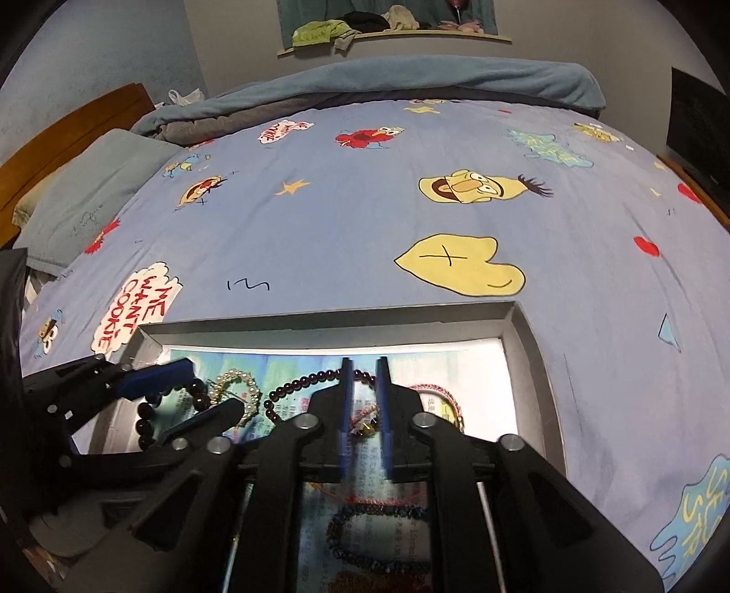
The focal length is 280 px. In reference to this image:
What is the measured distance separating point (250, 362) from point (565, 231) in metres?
0.29

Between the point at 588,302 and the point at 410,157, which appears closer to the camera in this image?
the point at 588,302

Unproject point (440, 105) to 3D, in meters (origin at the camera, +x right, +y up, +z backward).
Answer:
(0.212, 0.519, -0.600)

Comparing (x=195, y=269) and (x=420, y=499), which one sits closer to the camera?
(x=420, y=499)

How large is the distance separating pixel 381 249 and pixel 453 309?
10.9 cm

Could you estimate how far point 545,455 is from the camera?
9.0 centimetres

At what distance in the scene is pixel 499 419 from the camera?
0.13 m

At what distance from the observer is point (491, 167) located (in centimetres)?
31.5

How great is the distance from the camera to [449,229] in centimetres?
24.0

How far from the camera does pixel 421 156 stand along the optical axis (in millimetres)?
364

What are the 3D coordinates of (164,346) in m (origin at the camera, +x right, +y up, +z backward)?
(-0.175, -0.043, -0.204)

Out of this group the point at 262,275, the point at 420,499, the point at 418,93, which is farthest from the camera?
the point at 418,93

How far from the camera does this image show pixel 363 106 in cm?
67.5

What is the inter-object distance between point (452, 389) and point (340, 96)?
91.0 cm

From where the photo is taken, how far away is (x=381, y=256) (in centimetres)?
23.0

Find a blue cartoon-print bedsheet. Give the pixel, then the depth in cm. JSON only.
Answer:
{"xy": [365, 219], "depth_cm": 27.5}

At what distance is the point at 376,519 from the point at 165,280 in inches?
12.78

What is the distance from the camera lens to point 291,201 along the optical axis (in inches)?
13.24

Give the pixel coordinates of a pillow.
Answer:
[91, 201]
